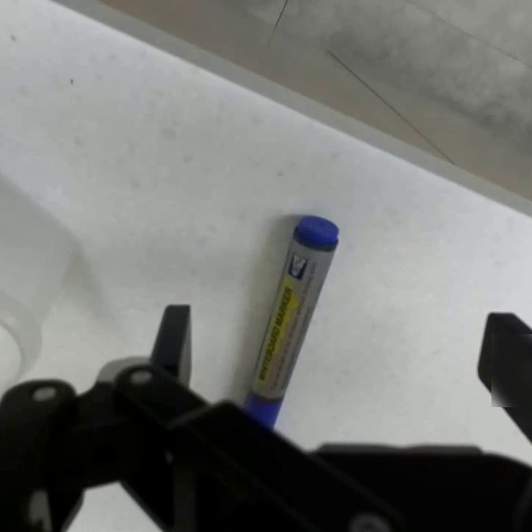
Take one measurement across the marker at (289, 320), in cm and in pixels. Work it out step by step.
Physical span: about 1.7 cm
Opposite edges: (271, 314), (307, 326)
Span in pixels = sqrt((307 - 271)^2 + (326 - 314)^2) = 38 px
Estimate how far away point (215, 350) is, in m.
0.268
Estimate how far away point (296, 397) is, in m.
0.284
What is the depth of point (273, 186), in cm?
22.5
